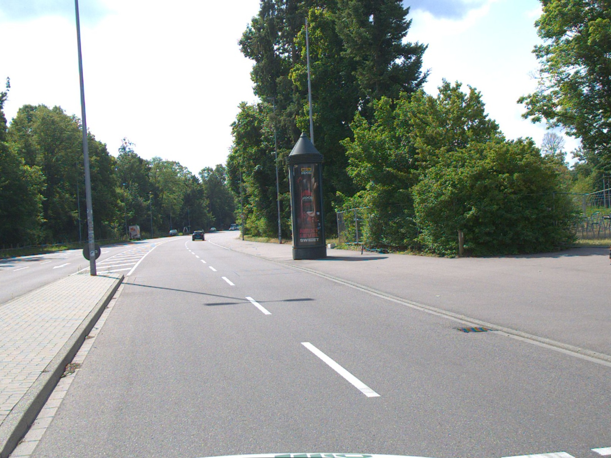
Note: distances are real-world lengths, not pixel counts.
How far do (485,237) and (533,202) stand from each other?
2.22 meters

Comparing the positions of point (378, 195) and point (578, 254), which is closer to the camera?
point (578, 254)

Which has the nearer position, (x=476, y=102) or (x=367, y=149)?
(x=476, y=102)

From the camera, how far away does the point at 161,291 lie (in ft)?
53.9

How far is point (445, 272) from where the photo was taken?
17.3m

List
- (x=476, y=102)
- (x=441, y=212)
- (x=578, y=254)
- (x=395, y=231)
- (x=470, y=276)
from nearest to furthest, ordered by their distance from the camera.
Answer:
(x=470, y=276), (x=578, y=254), (x=441, y=212), (x=476, y=102), (x=395, y=231)

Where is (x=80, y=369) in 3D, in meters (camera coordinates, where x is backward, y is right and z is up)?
(-7.03, -2.59, -1.54)

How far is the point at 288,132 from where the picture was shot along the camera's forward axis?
5055 cm

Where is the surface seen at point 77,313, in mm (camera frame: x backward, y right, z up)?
(-11196, -4168, -1474)

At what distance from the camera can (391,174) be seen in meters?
28.3

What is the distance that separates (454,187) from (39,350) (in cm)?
1782

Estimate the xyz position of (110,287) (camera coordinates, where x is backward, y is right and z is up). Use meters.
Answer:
(-16.77, -5.33, -1.53)

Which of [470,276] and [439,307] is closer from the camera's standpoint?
[439,307]

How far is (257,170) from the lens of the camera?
61.9m

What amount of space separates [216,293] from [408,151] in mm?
14857

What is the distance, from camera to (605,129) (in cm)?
4922

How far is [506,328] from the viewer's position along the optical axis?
9.42 m

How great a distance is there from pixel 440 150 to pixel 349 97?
63.6 ft

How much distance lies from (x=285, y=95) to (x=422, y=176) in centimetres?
3100

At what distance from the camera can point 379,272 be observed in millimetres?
18936

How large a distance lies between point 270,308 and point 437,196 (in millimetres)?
12064

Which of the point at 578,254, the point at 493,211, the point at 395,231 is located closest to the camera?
the point at 578,254

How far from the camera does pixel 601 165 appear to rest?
4785 centimetres
